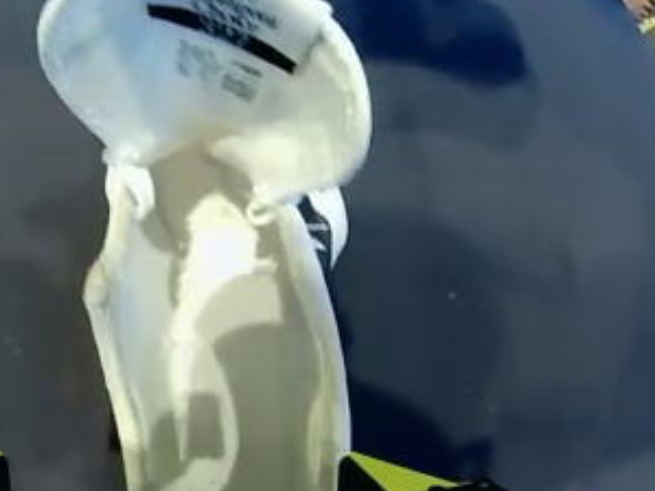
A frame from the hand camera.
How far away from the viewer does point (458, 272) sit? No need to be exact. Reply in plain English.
I'd estimate 25 cm.
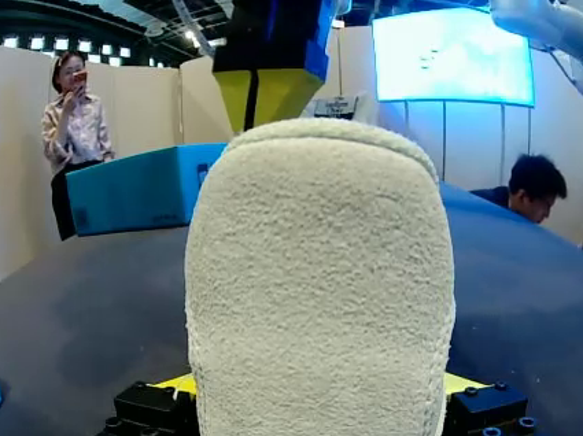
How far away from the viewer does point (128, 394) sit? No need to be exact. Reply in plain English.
I'd estimate 6 cm.
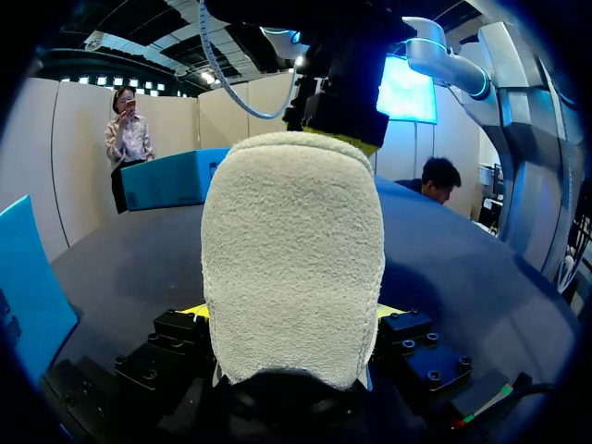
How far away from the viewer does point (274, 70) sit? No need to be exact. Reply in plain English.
I'd estimate 402 cm.
